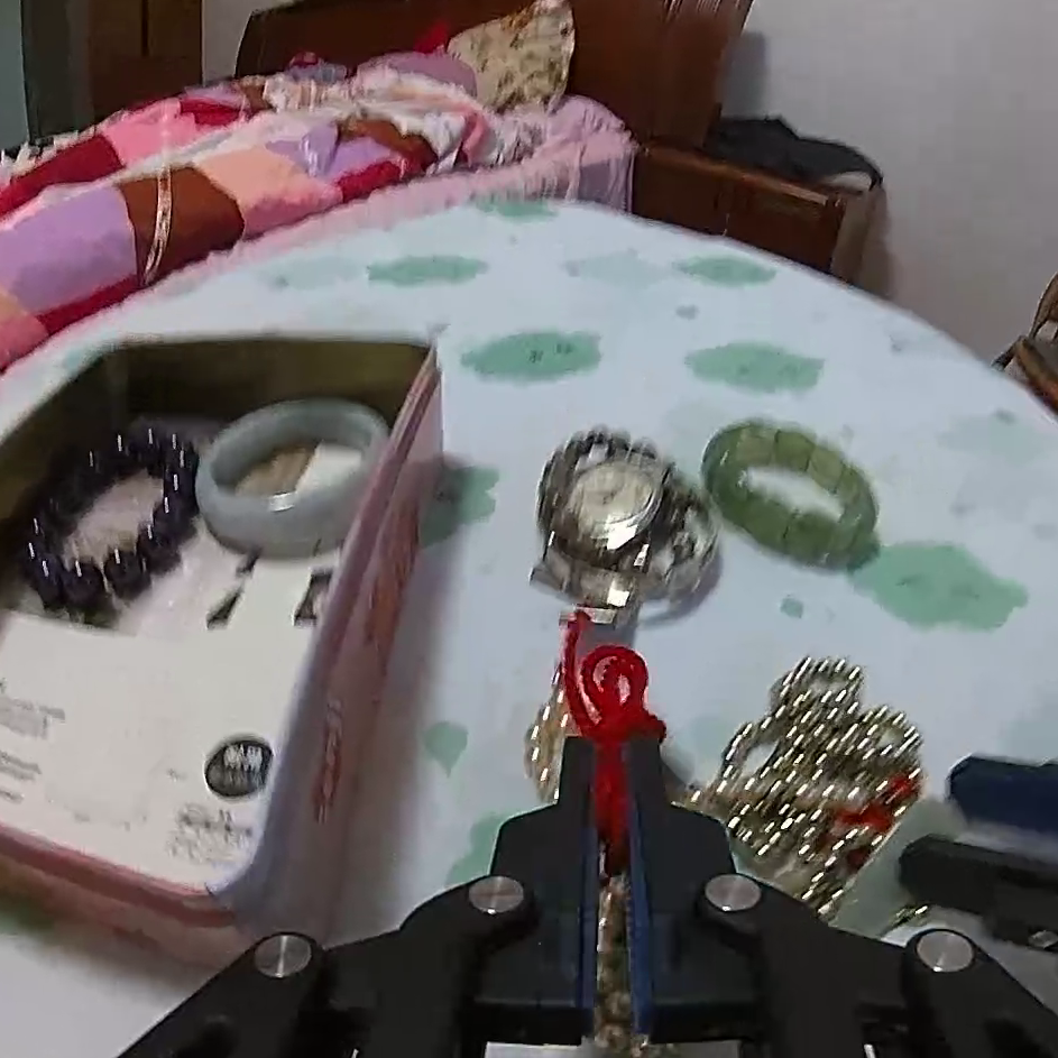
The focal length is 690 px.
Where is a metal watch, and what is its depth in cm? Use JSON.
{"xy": [628, 531], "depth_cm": 21.5}
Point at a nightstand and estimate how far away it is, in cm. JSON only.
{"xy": [816, 227], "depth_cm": 134.6}
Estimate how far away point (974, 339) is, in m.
1.654
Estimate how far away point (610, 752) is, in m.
0.124
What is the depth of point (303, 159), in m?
0.928
